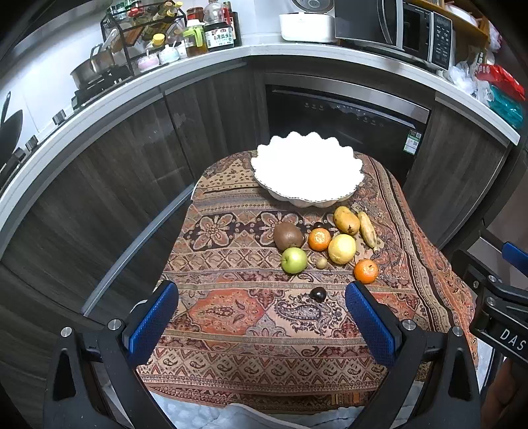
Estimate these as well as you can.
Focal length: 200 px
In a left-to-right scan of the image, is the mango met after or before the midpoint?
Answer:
After
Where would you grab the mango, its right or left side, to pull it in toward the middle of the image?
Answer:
Left
